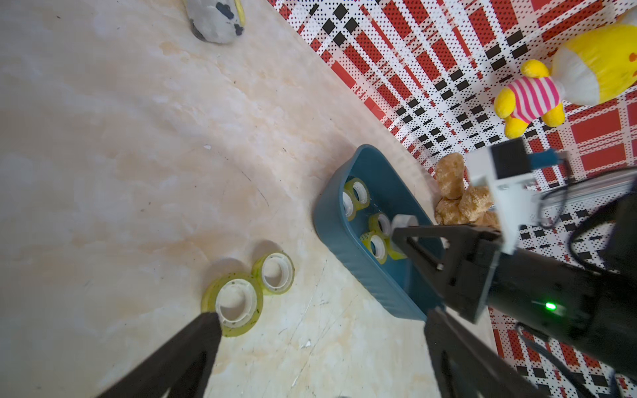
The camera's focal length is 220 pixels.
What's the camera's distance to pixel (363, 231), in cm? Approx. 36 centimetres.
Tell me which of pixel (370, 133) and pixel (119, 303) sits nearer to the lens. Pixel (119, 303).
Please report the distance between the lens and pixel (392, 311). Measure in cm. Approx. 32 centimetres.
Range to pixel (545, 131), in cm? Approx. 55 centimetres.
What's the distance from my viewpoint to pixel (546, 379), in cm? Approx. 55 centimetres.
